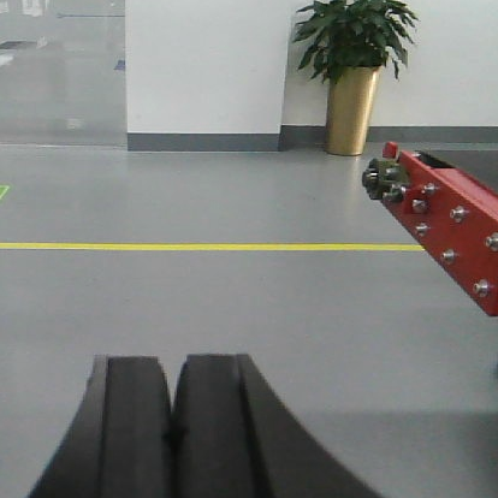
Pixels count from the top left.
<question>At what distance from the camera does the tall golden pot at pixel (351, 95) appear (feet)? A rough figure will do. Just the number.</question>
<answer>11</answer>
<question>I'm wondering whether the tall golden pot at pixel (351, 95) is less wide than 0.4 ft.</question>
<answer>No</answer>
